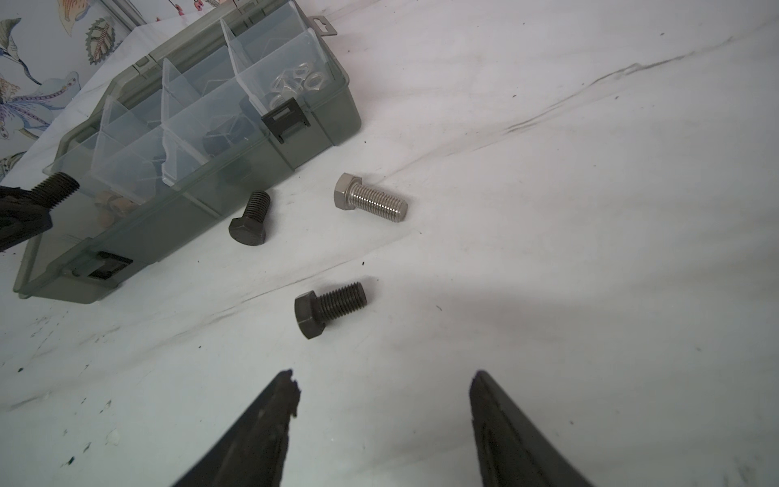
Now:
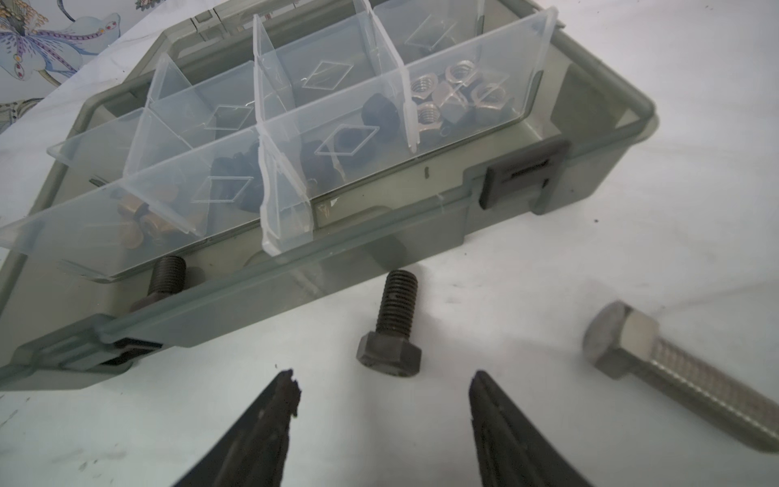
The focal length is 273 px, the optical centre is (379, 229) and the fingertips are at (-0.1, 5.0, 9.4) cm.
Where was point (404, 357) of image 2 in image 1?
[247, 225]
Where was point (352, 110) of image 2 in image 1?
[231, 107]
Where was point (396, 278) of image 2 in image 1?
[254, 194]
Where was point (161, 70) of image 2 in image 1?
[108, 106]
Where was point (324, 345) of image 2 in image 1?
[224, 243]
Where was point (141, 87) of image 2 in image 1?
[98, 121]
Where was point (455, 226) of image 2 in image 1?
[275, 157]
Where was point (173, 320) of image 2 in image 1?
[129, 233]
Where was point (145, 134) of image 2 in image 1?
[102, 148]
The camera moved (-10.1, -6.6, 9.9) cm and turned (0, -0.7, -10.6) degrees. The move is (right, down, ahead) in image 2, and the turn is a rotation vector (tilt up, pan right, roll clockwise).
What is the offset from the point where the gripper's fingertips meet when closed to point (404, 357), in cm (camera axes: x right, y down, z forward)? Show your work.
In image 1: (247, 225)
Lens distortion: small
Without the rotation = (247, 225) rotated by (0, 0.7, 10.6) degrees = (254, 201)
Disparity in y = 201 − 357 = -156 px
Pixels from centre = 201 − 229 = -28 px
Depth = (focal length × move down − pixels from centre × move ahead) / disparity = (273 × (-6.6) − (-28) × 9.9) / (-156) = (-1801.8 − (-277.2)) / (-156) = -1524.6 / (-156) = 9.8 cm
Right of the camera ≈ 0.9 cm
Down from the camera ≈ 4.3 cm
Offset = (right, down, depth) − fingertips = (0.9, 4.3, 9.8) − (-0.1, 5.0, 9.4) = (1.0, -0.7, 0.4) cm
Would the fingertips close on that exact spot? maybe
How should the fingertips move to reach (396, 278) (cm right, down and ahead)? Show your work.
In image 1: (254, 194)
Lens distortion: small
Without the rotation = (254, 194) rotated by (0, 0.7, 10.6) degrees = (266, 172)
Disparity in x = 266 − 396 = -130 px
Pixels from centre = 266 − 379 = -113 px
Depth = (focal length × move right − pixels from centre × move ahead) / disparity = (273 × (-10.1) − (-113) × 9.9) / (-130) = (-2757.3 − (-1118.7)) / (-130) = -1638.6 / (-130) = 12.6 cm
Right of the camera ≈ 0.8 cm
Down from the camera ≈ 2.1 cm
Offset = (right, down, depth) − fingertips = (0.8, 2.1, 12.6) − (-0.1, 5.0, 9.4) = (0.9, -2.9, 3.2) cm
Would the fingertips close on that exact spot? no
